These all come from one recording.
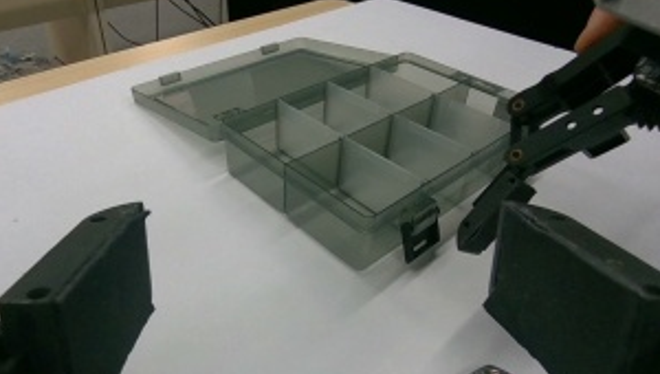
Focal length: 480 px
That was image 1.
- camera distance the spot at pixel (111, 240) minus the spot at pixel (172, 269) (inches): -7
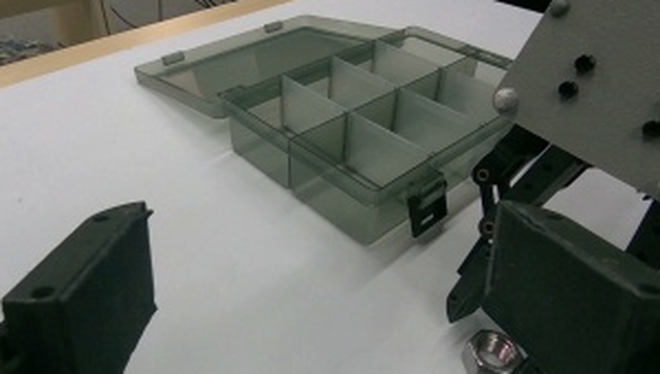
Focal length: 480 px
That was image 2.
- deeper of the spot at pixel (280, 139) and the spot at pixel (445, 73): spot at pixel (445, 73)
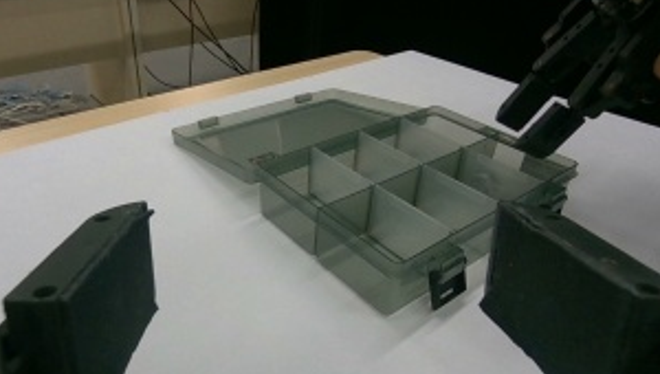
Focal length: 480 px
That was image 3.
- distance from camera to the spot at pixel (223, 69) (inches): 92
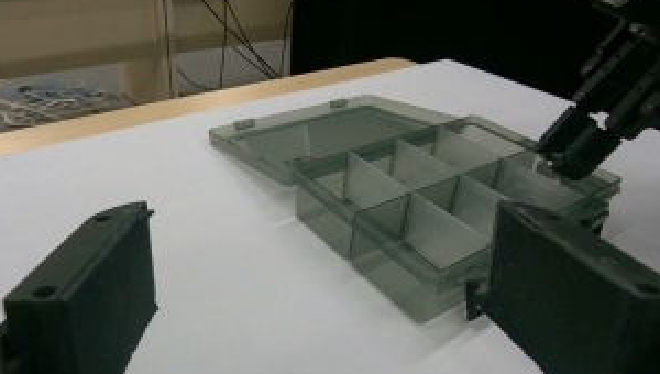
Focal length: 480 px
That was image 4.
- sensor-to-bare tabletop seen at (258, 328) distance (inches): 10
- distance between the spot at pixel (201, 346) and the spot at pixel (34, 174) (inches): 9
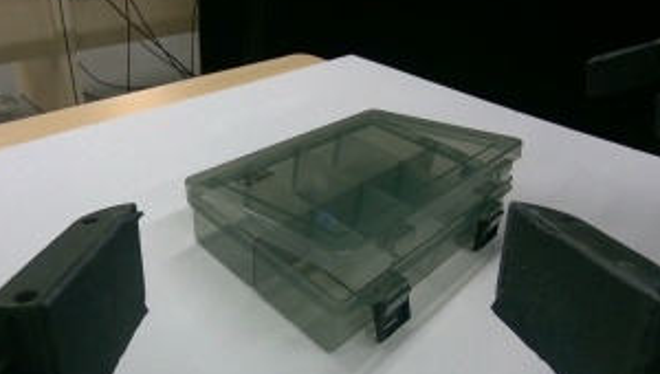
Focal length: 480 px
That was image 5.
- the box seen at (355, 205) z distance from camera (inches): 13
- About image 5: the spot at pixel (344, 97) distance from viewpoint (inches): 22
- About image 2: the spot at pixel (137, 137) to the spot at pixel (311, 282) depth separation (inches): 4
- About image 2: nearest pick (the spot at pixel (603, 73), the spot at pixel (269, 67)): spot at pixel (603, 73)
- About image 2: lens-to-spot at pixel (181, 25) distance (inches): 22
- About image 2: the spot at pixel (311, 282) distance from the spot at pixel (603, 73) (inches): 6
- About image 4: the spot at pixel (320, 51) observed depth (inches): 63
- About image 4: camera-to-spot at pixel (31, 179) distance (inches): 14
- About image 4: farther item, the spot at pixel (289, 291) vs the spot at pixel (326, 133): spot at pixel (326, 133)
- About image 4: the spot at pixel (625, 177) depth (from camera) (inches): 18
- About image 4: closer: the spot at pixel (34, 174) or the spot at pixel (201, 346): spot at pixel (201, 346)
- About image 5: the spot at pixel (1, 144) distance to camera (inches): 17
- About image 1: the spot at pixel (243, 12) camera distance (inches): 62
